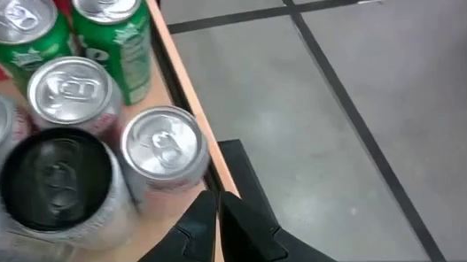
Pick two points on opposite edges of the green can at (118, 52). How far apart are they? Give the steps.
Actual span ≈ 5.7 cm
Endpoints: (84, 52), (149, 52)
Span in pixels = 149 − 84 = 65 px
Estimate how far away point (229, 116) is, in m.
1.507
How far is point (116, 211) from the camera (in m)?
0.156
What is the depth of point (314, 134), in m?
1.524
